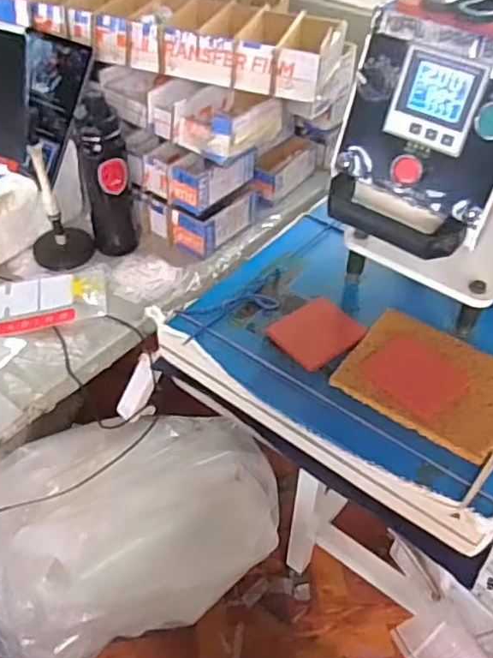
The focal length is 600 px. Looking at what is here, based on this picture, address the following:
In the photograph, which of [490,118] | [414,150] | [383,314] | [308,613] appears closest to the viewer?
[490,118]

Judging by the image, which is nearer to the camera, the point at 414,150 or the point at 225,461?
the point at 414,150

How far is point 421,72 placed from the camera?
52.4cm

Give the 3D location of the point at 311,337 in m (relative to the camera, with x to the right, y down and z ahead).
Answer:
(0.077, 0.010, 0.706)

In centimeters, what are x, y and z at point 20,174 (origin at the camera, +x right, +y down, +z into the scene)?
(-42.6, -29.0, 113.9)

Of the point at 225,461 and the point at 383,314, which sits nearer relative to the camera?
the point at 383,314

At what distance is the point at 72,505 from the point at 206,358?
26.56 inches

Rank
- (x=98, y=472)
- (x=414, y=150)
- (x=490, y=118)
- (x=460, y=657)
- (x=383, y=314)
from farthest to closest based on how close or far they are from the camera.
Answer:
(x=98, y=472)
(x=460, y=657)
(x=383, y=314)
(x=414, y=150)
(x=490, y=118)

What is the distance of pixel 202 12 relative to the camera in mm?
1158

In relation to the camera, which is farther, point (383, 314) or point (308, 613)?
point (308, 613)

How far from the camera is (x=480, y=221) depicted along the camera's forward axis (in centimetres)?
53.1

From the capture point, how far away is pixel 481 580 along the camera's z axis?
1158 millimetres

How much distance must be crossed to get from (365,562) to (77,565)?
62.2cm

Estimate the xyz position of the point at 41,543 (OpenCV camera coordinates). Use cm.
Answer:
(-40.1, 42.0, 115.4)

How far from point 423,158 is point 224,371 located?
1.009 ft

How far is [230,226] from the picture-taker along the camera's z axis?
1.16 metres

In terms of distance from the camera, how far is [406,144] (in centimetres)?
55.4

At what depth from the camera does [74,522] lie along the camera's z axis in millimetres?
1202

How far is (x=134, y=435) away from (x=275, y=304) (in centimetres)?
65.5

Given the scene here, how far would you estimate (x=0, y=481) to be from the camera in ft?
4.04

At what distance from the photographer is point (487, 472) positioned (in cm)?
57.7

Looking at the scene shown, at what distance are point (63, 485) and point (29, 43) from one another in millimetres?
828

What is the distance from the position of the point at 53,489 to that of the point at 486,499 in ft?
2.93
